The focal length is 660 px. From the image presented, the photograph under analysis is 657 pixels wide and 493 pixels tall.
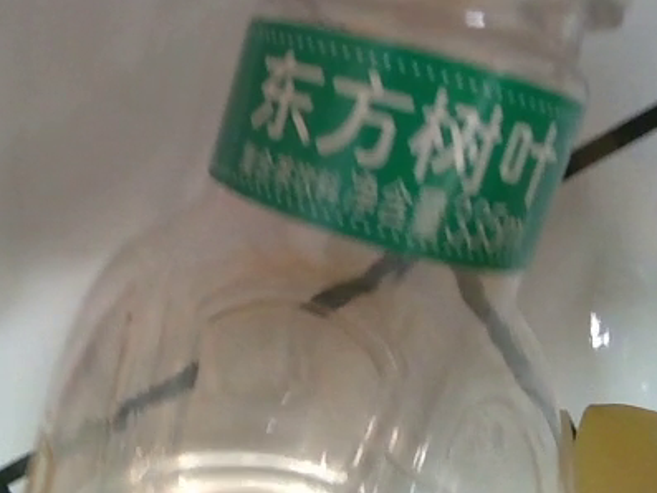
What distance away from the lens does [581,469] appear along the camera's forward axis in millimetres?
99

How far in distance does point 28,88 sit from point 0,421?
0.064m

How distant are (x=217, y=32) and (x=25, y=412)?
0.261ft

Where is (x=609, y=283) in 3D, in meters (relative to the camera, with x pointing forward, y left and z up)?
(0.116, -0.047, -0.006)

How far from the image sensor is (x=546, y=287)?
11.6 centimetres

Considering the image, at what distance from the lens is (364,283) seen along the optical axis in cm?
11.1

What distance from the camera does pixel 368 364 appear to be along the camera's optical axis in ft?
0.355

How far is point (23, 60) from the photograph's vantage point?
0.345 feet

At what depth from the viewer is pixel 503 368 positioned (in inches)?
4.64

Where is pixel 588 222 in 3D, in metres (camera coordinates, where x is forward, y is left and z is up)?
(0.113, -0.043, 0.004)

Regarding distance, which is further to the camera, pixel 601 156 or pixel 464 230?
pixel 601 156

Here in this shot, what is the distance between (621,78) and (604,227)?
24mm

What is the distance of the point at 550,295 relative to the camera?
11.6 cm

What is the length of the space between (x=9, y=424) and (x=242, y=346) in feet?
0.173

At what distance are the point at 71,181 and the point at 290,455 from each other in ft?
0.193

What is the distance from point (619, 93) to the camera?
10.8 cm

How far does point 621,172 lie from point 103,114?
0.284 ft

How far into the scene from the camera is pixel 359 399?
107 mm

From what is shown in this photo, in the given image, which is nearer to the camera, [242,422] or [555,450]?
[242,422]

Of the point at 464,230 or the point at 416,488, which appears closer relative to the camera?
the point at 464,230

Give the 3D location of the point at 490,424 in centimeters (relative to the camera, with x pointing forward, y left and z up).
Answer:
(11.6, -2.7, -3.0)
